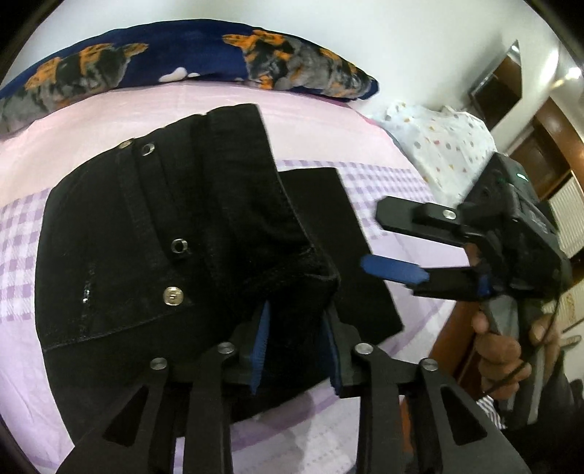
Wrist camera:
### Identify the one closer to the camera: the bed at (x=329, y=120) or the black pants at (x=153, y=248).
The black pants

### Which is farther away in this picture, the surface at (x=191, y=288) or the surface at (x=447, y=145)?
The surface at (x=447, y=145)

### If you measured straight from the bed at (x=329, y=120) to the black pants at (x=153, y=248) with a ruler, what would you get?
43.3 centimetres

